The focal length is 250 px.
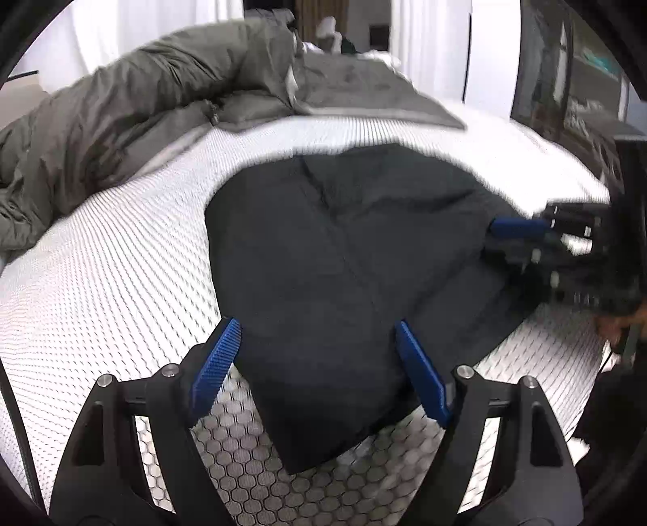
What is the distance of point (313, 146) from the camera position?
0.44 m

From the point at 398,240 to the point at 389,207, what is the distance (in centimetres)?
3.3

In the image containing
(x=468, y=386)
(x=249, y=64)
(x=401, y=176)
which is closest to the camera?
(x=468, y=386)

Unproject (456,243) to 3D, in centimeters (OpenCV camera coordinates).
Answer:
(10.6, -1.1, 16.9)

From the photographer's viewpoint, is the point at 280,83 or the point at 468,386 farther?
the point at 280,83

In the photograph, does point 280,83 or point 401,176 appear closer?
point 401,176

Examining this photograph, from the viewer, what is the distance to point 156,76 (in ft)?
1.31

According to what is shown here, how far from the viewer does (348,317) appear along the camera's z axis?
13.7 cm

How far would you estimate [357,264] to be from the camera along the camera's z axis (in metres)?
0.16

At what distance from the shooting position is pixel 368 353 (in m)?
0.12

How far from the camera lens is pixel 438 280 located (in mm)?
158

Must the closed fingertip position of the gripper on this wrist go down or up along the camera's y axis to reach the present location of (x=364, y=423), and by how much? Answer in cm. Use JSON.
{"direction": "down", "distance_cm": 4.5}

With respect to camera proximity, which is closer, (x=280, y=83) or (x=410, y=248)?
(x=410, y=248)

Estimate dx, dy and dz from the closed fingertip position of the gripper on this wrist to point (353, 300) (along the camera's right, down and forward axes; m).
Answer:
(0.021, -0.010, 0.014)

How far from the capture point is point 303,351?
12.4 centimetres

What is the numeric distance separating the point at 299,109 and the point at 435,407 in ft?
2.15

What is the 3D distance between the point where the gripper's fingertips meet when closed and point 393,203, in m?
0.12

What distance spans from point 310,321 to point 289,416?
0.05m

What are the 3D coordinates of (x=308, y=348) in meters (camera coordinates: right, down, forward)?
(-0.005, 0.047, 0.125)

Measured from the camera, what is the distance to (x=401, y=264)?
16.2 centimetres

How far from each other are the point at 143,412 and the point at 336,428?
0.283 ft

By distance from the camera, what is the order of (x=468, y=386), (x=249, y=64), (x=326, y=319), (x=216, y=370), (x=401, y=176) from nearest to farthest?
(x=468, y=386)
(x=216, y=370)
(x=326, y=319)
(x=401, y=176)
(x=249, y=64)

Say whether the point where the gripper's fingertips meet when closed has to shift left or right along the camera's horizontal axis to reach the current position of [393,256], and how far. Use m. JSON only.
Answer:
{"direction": "right", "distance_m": 0.052}

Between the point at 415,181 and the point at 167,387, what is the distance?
0.742ft

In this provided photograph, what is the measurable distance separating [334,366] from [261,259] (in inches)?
3.42

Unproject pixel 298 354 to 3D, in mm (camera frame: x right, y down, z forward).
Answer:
(-10, 50, 123)

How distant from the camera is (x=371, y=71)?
65.1 centimetres
